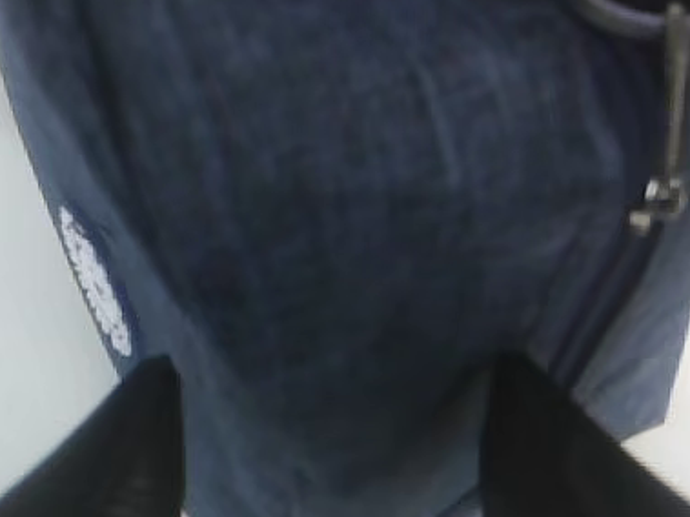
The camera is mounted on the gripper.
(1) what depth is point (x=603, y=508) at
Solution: 8.4 cm
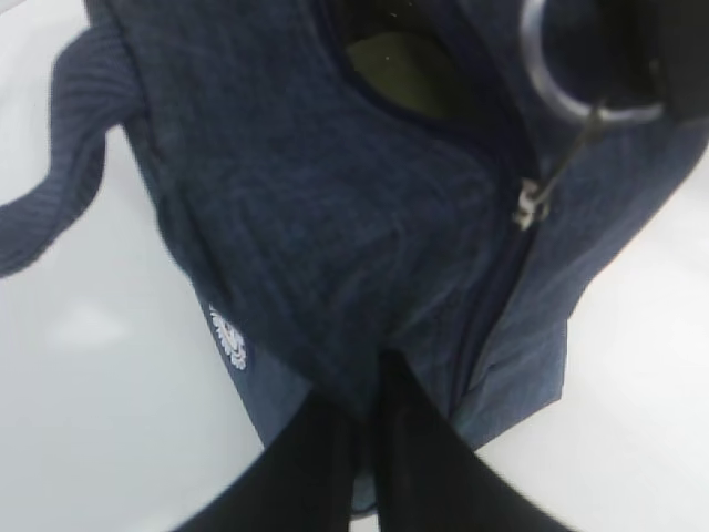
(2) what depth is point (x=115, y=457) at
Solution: 22.5 cm
